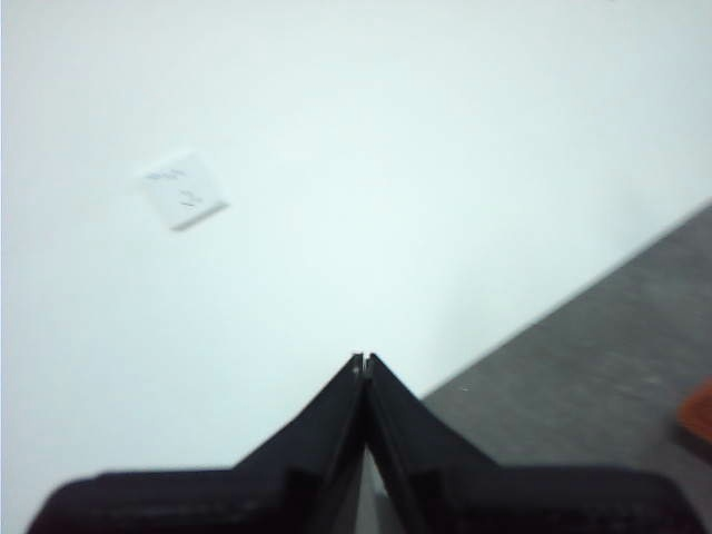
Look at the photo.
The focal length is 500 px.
| the socket at x=181, y=191 width, estimated (centimetres) | 9.5 |
| true distance the socket at x=181, y=191 to the table at x=601, y=378 (centimetres) | 67.5 |
